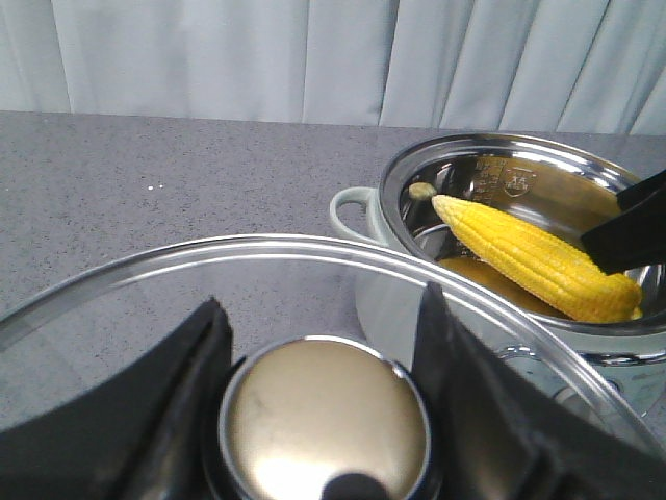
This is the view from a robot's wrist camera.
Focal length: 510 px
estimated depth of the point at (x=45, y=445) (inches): 2.6
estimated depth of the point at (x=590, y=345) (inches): 11.3
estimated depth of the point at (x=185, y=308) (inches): 16.6
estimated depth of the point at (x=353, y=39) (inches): 26.8
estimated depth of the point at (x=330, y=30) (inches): 26.4
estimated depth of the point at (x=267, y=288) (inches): 17.4
